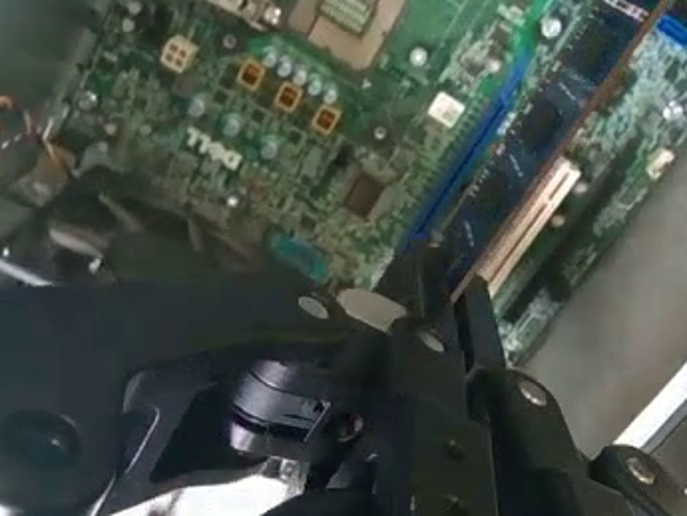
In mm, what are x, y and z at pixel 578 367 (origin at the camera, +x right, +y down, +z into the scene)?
(104, 49, 340)

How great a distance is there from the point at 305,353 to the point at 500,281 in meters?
0.267

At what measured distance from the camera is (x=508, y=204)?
0.145m

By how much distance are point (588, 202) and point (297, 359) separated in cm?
27.1

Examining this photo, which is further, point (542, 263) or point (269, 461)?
point (542, 263)

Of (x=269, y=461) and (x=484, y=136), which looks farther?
(x=484, y=136)

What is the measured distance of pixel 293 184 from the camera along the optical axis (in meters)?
0.371

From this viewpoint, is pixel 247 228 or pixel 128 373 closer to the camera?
pixel 128 373

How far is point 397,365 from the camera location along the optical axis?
11.2 centimetres

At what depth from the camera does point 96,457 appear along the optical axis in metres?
0.072

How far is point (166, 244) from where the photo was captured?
0.299 m

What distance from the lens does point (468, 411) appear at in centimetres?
11.6

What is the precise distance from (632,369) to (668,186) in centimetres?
9.6

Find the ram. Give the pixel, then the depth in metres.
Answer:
(580, 88), 0.137 metres

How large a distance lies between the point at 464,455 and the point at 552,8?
280 mm

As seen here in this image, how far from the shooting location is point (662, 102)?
0.339 m

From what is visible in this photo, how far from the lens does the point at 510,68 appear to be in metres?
0.339

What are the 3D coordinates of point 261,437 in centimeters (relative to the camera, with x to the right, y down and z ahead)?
(-1.1, 2.5, 10.8)
